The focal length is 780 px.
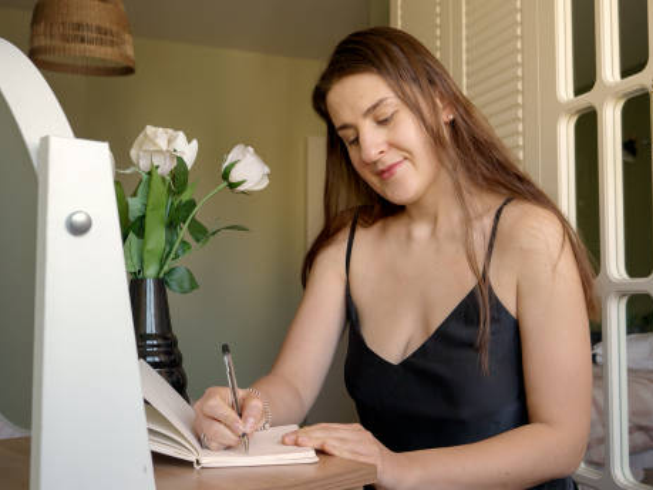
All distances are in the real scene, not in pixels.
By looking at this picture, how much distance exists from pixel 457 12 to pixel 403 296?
1095 millimetres

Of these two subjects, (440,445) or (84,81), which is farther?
(84,81)

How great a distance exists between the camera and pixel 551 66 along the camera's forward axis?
1768mm

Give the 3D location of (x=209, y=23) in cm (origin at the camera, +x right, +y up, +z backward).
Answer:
(-71, 135, -476)

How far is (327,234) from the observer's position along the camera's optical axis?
1566 mm

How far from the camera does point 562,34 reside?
174cm

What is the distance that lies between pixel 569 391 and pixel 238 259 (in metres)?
4.18

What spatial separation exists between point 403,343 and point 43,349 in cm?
93

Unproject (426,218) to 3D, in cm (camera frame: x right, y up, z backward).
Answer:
(19, 5, -148)

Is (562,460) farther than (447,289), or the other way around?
(447,289)

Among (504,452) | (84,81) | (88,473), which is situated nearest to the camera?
(88,473)

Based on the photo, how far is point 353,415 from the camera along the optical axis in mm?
5145

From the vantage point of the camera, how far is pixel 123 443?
1.60 feet

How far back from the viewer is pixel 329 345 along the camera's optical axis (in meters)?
1.44

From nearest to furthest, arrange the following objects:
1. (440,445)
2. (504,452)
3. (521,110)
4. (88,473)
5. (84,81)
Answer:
1. (88,473)
2. (504,452)
3. (440,445)
4. (521,110)
5. (84,81)

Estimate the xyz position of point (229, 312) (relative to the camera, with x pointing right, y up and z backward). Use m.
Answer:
(-0.64, -0.45, -5.17)

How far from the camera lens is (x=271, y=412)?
4.02 ft

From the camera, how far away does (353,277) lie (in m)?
1.48

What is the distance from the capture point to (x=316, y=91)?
1430mm

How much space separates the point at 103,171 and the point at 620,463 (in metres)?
1.42

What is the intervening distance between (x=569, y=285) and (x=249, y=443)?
59 cm

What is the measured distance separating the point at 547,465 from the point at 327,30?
4.13 m
